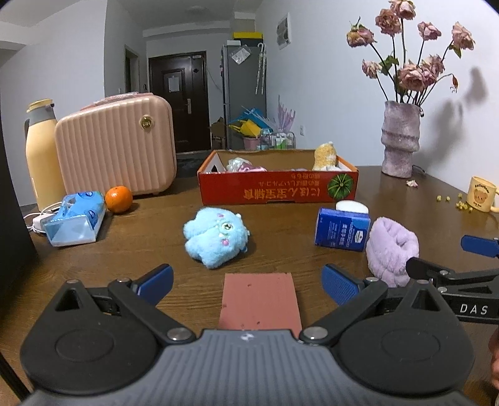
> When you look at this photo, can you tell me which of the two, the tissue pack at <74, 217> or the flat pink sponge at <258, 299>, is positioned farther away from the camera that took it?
The tissue pack is the farther one.
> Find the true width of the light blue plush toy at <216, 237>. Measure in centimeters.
Around 9.0 cm, I'd say.
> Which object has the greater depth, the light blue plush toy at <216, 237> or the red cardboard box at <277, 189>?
The red cardboard box is deeper.
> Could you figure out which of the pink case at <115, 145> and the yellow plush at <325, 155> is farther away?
I think the yellow plush.
